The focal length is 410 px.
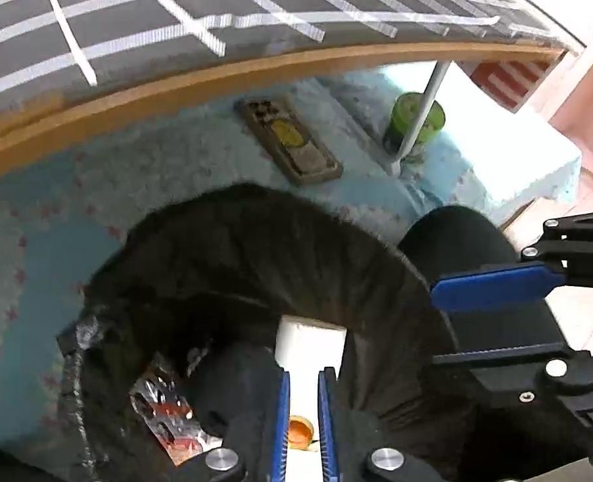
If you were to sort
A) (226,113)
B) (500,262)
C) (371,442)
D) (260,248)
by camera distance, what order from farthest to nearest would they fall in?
(226,113) → (500,262) → (260,248) → (371,442)

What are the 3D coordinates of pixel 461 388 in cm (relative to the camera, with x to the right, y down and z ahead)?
(5.8, 5.0, 12.6)

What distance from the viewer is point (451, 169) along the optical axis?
58.3 centimetres

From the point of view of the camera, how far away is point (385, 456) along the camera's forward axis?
0.075m

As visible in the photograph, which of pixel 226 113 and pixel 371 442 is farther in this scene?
pixel 226 113

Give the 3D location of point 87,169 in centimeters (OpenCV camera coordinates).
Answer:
(-23.2, -8.3, 40.2)

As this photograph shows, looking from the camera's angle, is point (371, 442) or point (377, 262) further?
point (377, 262)

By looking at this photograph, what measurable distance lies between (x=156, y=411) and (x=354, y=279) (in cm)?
17.6

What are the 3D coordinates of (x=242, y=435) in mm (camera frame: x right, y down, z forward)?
(-13, 45, 85)

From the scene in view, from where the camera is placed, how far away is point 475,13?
0.874ft

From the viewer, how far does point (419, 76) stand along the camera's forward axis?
0.715 metres

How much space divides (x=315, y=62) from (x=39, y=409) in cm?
34.5

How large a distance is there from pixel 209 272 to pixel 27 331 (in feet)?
0.701

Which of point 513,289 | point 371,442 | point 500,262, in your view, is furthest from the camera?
point 500,262

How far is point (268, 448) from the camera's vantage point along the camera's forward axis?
8.0 centimetres

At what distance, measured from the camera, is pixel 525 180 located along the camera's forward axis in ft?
2.131

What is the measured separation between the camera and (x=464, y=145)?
63.2 cm

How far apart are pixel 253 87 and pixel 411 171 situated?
442 millimetres

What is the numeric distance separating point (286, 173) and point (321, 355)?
0.240 metres

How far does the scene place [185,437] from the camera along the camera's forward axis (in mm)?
280

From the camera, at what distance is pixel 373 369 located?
298 millimetres

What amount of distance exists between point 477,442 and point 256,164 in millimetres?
377

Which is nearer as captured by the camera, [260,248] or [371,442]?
[371,442]
